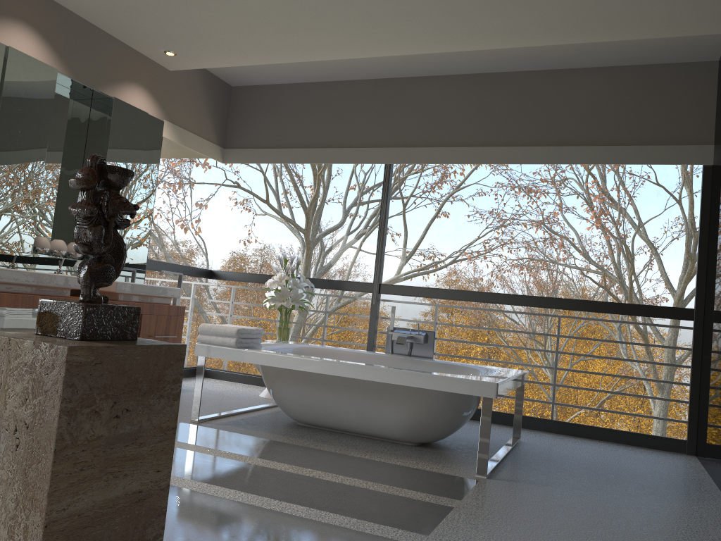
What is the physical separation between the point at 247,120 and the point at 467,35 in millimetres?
2781

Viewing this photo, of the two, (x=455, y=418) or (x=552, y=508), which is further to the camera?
(x=455, y=418)

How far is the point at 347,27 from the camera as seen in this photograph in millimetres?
4389

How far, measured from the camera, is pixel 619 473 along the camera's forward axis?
3762 mm

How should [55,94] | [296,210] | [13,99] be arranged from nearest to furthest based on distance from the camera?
1. [13,99]
2. [55,94]
3. [296,210]

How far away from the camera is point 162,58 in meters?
5.32

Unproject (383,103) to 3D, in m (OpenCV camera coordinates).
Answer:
(0.21, -1.50, 5.82)

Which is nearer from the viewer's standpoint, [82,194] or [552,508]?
[82,194]

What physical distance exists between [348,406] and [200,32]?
2.99 metres

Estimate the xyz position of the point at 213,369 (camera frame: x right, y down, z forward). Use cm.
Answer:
(-147, 105, 623)

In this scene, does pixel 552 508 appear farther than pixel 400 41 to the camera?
No

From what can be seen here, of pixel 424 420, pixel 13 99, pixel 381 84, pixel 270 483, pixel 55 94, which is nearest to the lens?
pixel 270 483

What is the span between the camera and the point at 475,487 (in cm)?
310

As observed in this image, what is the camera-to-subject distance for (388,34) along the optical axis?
443 cm

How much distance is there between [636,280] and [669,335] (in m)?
1.83

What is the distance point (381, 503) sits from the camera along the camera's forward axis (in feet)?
8.81

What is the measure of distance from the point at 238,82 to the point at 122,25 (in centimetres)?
172

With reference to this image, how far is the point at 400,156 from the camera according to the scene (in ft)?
18.7

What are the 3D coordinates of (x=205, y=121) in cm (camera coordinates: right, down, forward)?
(-152, -140, 611)

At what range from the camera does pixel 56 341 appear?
115cm

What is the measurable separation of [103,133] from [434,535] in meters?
4.06

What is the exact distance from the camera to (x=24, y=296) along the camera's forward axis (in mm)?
3819

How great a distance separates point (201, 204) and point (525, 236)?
1015 cm
